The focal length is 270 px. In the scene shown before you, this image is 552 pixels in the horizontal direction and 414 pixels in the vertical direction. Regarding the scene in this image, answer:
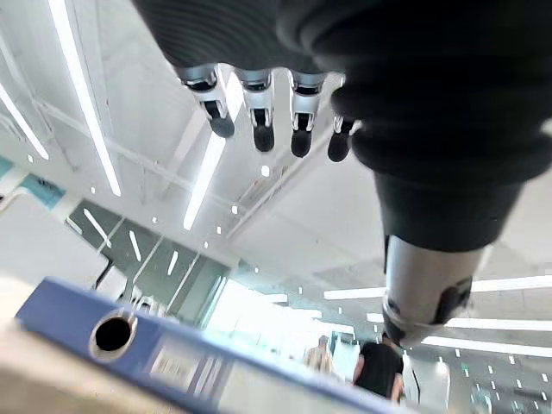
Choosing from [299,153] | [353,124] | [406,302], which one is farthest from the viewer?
[299,153]

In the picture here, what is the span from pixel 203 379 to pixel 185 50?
7.06 inches

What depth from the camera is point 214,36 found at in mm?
68

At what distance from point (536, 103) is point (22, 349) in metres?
0.232

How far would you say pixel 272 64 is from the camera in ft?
0.260

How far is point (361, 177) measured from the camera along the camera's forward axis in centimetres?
192.1

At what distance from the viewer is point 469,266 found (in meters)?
0.081

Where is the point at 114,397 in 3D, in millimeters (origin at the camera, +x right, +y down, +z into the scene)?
(-85, 90, 136)

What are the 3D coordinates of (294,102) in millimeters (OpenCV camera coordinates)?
(7, -67, 151)

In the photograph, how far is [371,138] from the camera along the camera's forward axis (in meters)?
0.068

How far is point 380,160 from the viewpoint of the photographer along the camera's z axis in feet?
0.223

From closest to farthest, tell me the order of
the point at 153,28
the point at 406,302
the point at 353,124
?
the point at 153,28
the point at 406,302
the point at 353,124

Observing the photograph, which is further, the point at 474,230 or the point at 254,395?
the point at 254,395

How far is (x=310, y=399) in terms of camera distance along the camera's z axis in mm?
175

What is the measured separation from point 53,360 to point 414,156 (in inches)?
7.97

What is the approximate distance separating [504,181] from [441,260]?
0.093ft

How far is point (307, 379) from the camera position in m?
0.183

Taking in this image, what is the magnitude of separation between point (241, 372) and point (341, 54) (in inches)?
7.42

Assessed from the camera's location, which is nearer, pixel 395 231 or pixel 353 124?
pixel 395 231

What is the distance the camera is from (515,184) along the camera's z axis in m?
0.062

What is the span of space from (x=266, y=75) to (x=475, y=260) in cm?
10.6

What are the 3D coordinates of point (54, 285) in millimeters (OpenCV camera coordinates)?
(-184, 52, 218)
